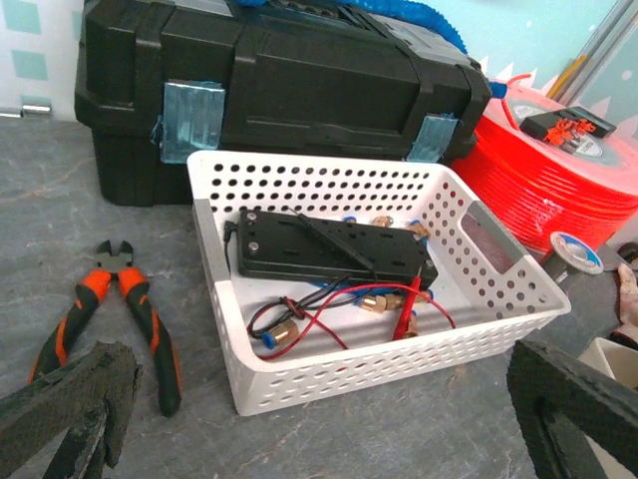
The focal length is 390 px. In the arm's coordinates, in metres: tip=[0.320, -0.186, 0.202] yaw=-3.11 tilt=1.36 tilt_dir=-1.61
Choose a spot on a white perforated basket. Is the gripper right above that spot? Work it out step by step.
White perforated basket: pixel (329, 375)
Spot straight below the gripper: below the image
Gap right in the image ≈ 0.040 m
Gap up in the image ≈ 0.095 m
Image right, in the arm's axes = (cos(yaw), sin(yaw)) = (cos(-3.11), sin(-3.11)) = (-1.000, -0.032)
Image up, in the arm's axes = (-sin(yaw), cos(yaw)) = (0.032, -1.000)
Move = gap right × image right + gap up × image up = 0.040 × (-1.000, -0.032) + 0.095 × (0.032, -1.000) = (-0.037, -0.096) m
New position = tip + move = (0.320, -0.186) + (-0.037, -0.096) = (0.283, -0.282) m
Distance to move = √((-0.037)² + (-0.096)²) = 0.103 m
Lined up (within 0.02 m)? 0.103 ≥ 0.02, so no
